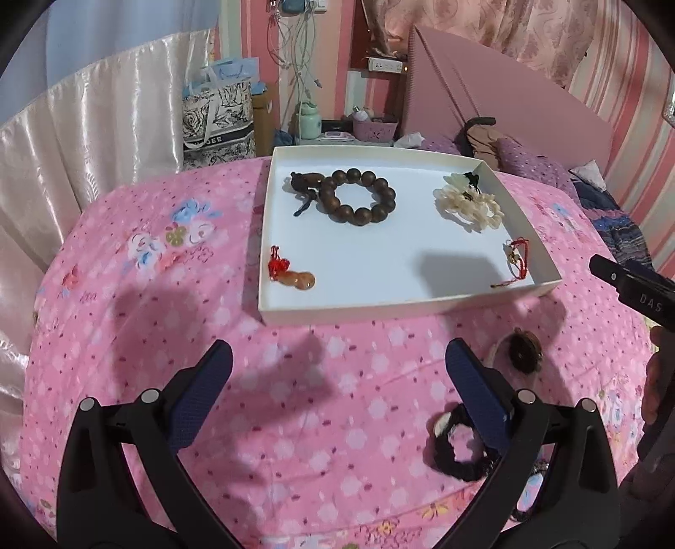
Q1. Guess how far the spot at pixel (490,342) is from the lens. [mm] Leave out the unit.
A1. 214

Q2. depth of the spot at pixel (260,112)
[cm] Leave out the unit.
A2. 75

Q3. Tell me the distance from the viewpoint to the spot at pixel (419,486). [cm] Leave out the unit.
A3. 14

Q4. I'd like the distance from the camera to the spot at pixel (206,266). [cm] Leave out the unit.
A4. 24

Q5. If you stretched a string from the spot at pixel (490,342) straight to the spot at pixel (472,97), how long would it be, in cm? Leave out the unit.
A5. 118

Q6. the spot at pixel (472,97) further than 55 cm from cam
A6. Yes

